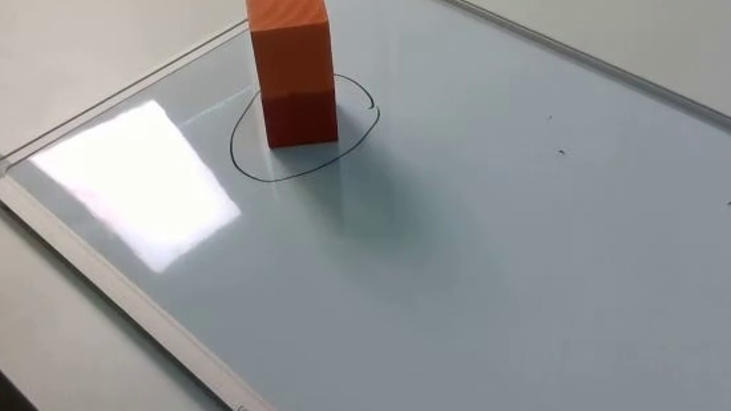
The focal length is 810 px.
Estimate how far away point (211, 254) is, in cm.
50.7
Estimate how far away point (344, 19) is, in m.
0.68
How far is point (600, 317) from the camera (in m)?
0.46
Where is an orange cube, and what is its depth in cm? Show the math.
Location: (290, 37)
Endpoints: (257, 70), (331, 60)
Size in the image = √((331 − 257)² + (70 − 60)²) = 75 px
True size ≈ 4.7 cm
Distance = focal length × true size ÷ size in the image = 810 × 4.7 ÷ 75 = 50.8 cm
